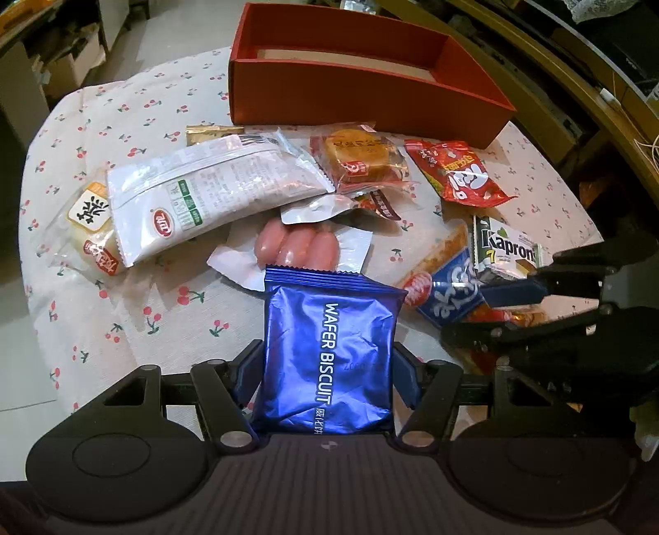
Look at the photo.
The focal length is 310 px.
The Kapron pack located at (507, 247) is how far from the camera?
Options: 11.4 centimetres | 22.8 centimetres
22.8 centimetres
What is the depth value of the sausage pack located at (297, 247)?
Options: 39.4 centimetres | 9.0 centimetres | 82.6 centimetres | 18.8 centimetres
18.8 centimetres
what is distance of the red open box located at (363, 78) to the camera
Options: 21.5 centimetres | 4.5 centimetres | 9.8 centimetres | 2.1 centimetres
21.5 centimetres
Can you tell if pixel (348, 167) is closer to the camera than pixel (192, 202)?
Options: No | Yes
No
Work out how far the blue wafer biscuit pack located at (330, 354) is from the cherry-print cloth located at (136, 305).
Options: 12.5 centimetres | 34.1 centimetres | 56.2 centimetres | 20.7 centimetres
12.5 centimetres
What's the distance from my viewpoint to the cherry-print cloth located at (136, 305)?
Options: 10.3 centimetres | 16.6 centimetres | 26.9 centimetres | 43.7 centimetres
16.6 centimetres
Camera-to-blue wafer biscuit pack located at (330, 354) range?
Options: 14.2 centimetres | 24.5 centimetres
14.2 centimetres
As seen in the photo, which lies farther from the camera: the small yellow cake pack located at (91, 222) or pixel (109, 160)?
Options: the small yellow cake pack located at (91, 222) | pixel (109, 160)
pixel (109, 160)
